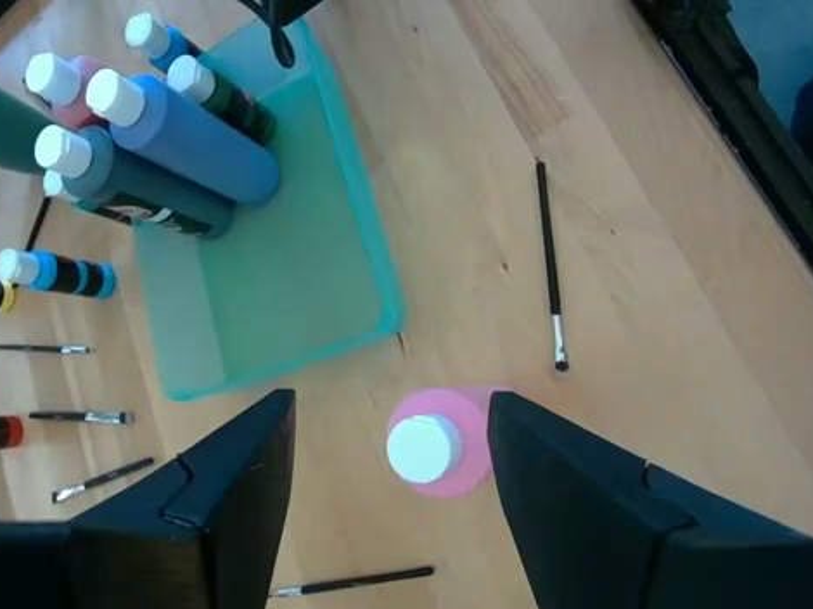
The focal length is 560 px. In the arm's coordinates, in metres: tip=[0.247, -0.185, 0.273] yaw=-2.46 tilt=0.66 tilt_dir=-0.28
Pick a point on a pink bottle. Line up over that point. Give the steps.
Pink bottle: at (435, 443)
Spot straight below the gripper: (534, 415)
Error right in the picture: about -0.024 m
Error up in the picture: about -0.010 m
Picture right, in the arm's axes = (cos(yaw), sin(yaw)) = (cos(-2.46), sin(-2.46)) = (-0.777, -0.630)
Picture up, in the arm's axes = (-sin(yaw), cos(yaw)) = (0.630, -0.777)
Move = error right * picture right + error up * picture up = -0.024 * (-0.777, -0.630) + (-0.010) * (0.630, -0.777) = (0.012, 0.023) m
New position = tip + move = (0.247, -0.185) + (0.012, 0.023) = (0.259, -0.162) m
Distance to move = sqrt(0.012^2 + 0.023^2) = 0.026 m
Lined up before moving (within 0.02 m)? 0.026 >= 0.02, so no
